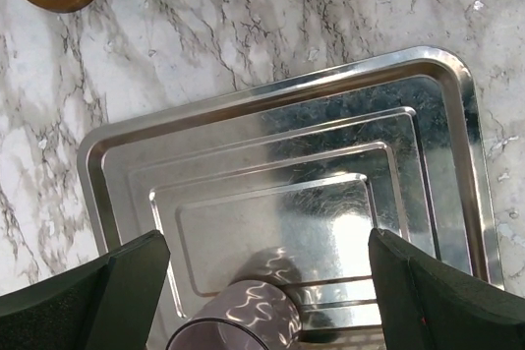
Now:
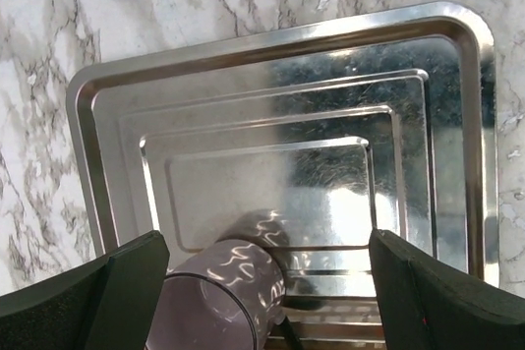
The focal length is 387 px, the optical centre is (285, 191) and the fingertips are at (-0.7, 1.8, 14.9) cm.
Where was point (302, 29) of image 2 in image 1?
[296, 79]
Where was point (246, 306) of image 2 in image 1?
[268, 345]
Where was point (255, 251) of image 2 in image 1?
[268, 289]
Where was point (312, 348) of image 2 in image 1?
out of view
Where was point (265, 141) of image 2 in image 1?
[270, 183]
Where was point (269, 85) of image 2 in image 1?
[269, 131]
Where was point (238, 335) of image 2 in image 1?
out of view
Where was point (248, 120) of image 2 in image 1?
[252, 166]
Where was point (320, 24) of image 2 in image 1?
[312, 73]
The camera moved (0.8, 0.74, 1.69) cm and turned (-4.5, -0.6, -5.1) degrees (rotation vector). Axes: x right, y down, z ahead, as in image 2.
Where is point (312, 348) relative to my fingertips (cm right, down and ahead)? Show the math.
Same point in image 1: out of view, so can't triangulate
Estimated depth: about 32.8 cm
Right of the camera = (x - centre x) * depth / focal length = (312 - 285) * 32.8 / 387 = 2.3 cm
Down from the camera = (y - centre y) * depth / focal length = (348 - 191) * 32.8 / 387 = 13.3 cm
Offset = (right, down, depth) - fingertips = (2.3, 13.3, 32.8) - (-0.7, 1.8, 14.9) = (3.0, 11.5, 17.9) cm
If I closed now, would that point be between the fingertips? no
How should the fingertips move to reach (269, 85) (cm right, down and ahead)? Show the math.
Same point in image 1: (269, 131)
Lens distortion: small, but the parallax is too slight for a reliable depth
Estimated depth: about 30.2 cm
Right of the camera = (x - centre x) * depth / focal length = (269 - 285) * 30.2 / 387 = -1.2 cm
Down from the camera = (y - centre y) * depth / focal length = (85 - 191) * 30.2 / 387 = -8.3 cm
Offset = (right, down, depth) - fingertips = (-1.2, -8.3, 30.2) - (-0.7, 1.8, 14.9) = (-0.5, -10.1, 15.3) cm
If I closed now, would that point be between the fingertips? no
